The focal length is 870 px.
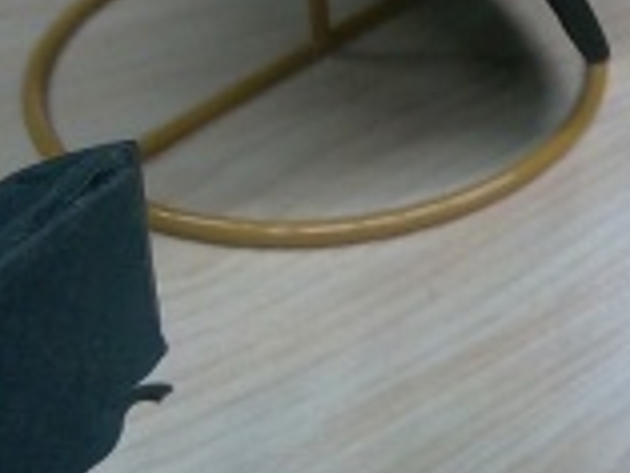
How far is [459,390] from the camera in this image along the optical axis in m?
0.164

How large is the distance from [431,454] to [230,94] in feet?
0.388

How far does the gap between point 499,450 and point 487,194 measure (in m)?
0.065

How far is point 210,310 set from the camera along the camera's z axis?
0.186 meters

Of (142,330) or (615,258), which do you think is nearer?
(142,330)

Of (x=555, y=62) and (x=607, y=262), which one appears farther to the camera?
(x=555, y=62)

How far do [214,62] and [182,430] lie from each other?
121 millimetres

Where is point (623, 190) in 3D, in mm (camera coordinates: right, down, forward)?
(72, -10, 196)

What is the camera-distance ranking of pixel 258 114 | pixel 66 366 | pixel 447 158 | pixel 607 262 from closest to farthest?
1. pixel 66 366
2. pixel 607 262
3. pixel 447 158
4. pixel 258 114

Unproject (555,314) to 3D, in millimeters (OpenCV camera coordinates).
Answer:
(49, 16, 173)

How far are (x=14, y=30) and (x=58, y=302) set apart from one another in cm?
22.0

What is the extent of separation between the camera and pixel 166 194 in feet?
0.701

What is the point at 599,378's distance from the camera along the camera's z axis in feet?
0.529

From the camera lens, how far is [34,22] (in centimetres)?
28.0

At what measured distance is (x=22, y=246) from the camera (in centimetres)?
7.5

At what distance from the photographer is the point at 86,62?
259mm

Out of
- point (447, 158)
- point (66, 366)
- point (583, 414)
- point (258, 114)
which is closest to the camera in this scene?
point (66, 366)

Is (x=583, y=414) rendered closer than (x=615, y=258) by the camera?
Yes

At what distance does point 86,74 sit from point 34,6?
48mm

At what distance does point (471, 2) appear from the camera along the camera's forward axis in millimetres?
265

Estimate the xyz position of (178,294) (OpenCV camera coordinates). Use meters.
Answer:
(-0.027, 0.012, 0.191)

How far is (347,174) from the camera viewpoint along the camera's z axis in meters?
0.212

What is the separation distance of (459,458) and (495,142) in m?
0.089
